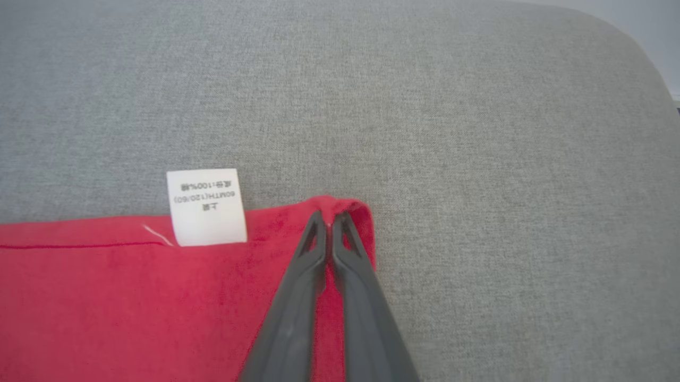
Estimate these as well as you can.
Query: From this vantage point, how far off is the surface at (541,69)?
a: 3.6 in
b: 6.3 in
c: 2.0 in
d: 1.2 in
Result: b: 6.3 in
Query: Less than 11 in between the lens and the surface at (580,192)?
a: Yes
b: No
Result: a: Yes
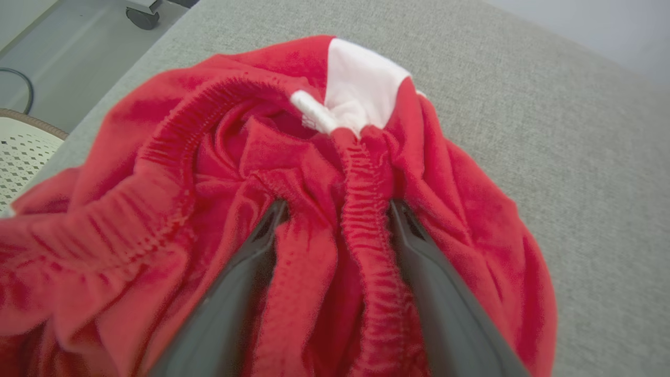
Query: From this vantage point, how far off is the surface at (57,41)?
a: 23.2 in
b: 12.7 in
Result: a: 23.2 in
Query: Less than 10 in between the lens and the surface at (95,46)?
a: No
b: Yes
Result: a: No
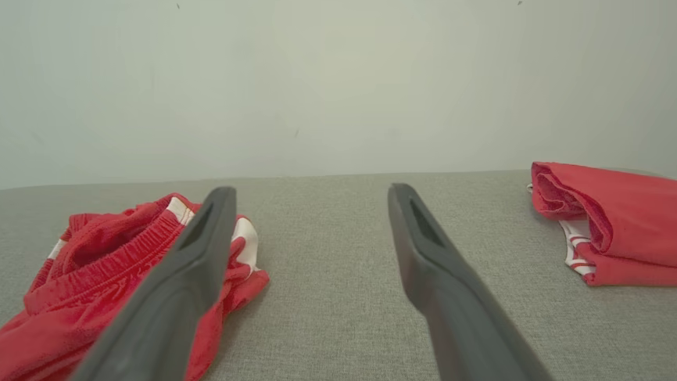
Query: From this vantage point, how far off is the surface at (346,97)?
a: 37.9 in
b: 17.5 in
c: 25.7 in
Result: c: 25.7 in
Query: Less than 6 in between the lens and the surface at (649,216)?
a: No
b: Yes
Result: a: No
